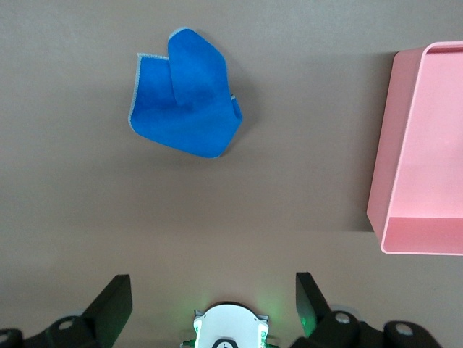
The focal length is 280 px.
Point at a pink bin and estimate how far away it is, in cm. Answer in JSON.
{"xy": [415, 203], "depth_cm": 52.9}
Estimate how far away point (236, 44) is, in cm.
44.9
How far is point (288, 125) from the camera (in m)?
0.494
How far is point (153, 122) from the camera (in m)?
0.467
